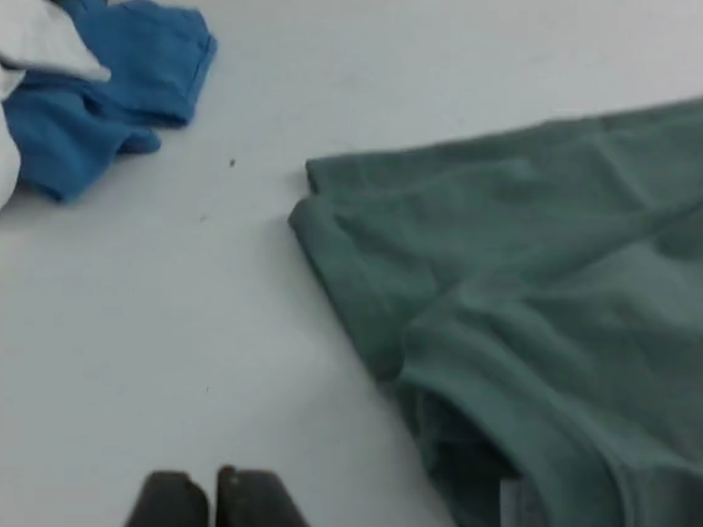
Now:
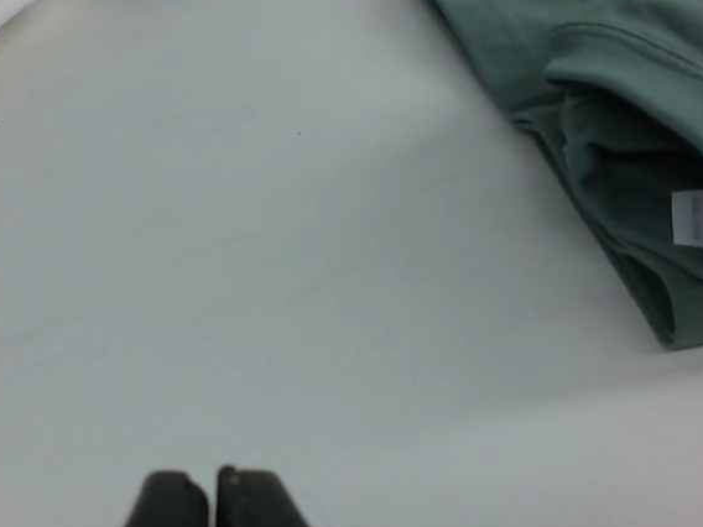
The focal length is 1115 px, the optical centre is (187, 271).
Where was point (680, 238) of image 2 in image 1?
[506, 523]
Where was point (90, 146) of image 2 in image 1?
[29, 399]
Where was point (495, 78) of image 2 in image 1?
[367, 346]
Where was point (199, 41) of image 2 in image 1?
[119, 291]
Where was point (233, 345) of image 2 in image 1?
out of view
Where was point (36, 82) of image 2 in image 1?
out of view
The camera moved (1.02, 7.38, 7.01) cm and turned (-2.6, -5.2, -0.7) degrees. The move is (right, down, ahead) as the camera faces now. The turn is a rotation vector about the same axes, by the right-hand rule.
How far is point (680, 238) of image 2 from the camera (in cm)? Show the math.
In image 1: (506, 523)
Lens distortion: small
With the camera's turn undone = (506, 523) rotated by (2.6, 5.2, 0.7) degrees = (612, 482)
Parallax in y = 482 − 238 = 244 px
Pixels from centre = 482 − 271 = 211 px
Depth = (focal length × move down − pixels from centre × move ahead) ÷ parallax = (1115 × 7.38 − 211 × 7.01) ÷ 244 = (8228.7 − 1479.11) ÷ 244 = 6749.59 ÷ 244 = 27.7 cm
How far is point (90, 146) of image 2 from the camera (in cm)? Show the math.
In image 1: (29, 399)
Lens distortion: small
With the camera's turn undone = (29, 399) rotated by (2.6, 5.2, 0.7) degrees = (130, 346)
Parallax in y = 346 − 146 = 200 px
Pixels from centre = 346 − 271 = 75 px
Depth = (focal length × move down − pixels from centre × move ahead) ÷ parallax = (1115 × 7.38 − 75 × 7.01) ÷ 200 = (8228.7 − 525.75) ÷ 200 = 7702.95 ÷ 200 = 38.5 cm
